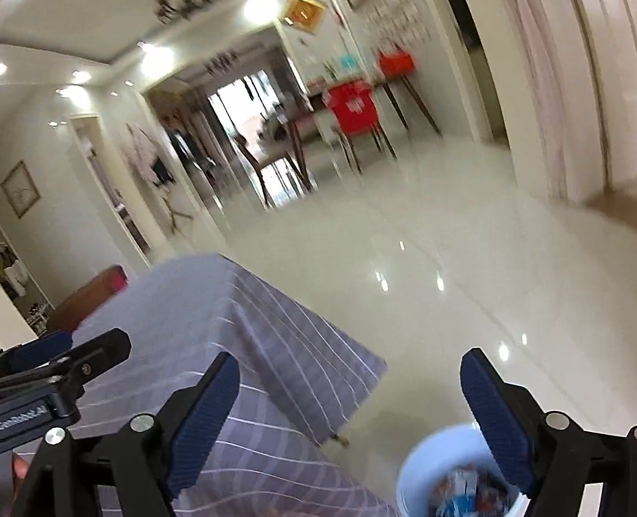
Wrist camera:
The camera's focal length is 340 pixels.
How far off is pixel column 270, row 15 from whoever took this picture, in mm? 3717 millimeters
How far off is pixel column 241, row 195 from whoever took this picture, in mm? 4274 millimeters
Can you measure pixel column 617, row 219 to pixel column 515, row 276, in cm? 65 centimeters
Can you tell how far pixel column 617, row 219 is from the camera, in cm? 109 centimeters
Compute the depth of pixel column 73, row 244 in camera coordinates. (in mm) 2826 millimeters
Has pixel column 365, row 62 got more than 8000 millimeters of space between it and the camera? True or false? false
